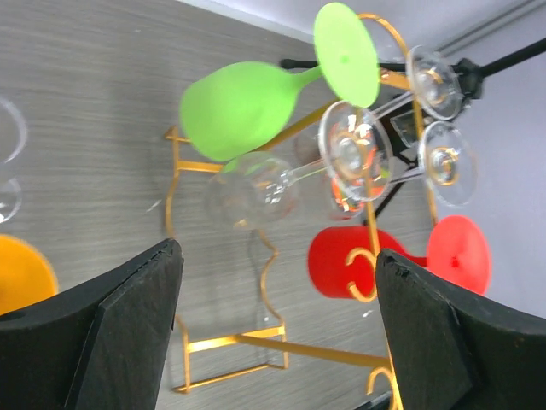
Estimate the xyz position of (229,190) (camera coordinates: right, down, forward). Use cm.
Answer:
(-3.8, -1.2, 32.6)

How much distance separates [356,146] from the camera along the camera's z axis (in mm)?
256

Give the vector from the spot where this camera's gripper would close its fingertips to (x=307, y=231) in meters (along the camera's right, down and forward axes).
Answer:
(0.060, 0.029, 0.510)

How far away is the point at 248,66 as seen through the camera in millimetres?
318

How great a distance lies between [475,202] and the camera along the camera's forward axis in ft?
2.767

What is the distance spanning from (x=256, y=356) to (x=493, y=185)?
64.5 cm

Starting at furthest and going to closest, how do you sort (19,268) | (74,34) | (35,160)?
1. (74,34)
2. (35,160)
3. (19,268)

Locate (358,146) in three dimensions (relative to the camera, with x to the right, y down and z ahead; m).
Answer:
(0.061, -0.041, 0.258)

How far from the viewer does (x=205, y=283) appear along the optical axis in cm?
52.8

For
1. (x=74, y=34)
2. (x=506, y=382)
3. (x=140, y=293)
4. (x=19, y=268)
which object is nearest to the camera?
(x=506, y=382)

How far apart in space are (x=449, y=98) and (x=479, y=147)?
60.1 centimetres

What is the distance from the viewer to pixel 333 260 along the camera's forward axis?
1.306 ft

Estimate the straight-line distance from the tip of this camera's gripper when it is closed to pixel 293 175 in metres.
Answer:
0.166

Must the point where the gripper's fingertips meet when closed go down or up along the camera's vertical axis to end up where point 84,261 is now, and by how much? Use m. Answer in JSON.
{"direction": "down", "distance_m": 0.049}

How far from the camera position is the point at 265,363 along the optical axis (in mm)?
558

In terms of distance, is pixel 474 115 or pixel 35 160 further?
pixel 474 115

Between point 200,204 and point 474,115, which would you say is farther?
point 474,115

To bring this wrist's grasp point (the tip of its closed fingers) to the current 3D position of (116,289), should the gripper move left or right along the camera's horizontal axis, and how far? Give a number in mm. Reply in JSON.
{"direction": "left", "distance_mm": 42}

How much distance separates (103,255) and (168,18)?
37.4 centimetres

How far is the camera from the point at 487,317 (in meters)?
0.072

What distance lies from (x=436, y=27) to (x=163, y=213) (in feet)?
2.406

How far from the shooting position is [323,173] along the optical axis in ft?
0.813

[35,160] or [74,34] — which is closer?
[35,160]

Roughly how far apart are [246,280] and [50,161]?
12.00 inches

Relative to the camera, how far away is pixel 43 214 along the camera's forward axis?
43.1cm

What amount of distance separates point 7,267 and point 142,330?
0.289 metres

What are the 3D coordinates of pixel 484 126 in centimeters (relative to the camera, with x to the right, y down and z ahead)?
(48.6, -17.9, 82.4)
